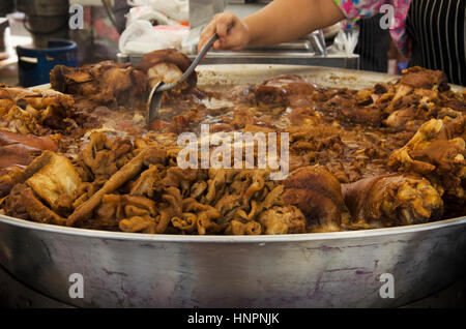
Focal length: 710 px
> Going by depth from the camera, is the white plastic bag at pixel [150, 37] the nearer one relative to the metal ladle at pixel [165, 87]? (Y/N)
N
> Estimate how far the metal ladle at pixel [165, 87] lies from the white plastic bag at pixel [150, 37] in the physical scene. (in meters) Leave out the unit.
0.503
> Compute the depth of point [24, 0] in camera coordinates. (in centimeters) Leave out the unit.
277.6
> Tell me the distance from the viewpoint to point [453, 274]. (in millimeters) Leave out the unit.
1141
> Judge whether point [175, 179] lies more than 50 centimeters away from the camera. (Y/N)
Y
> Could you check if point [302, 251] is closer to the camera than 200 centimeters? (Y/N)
Y
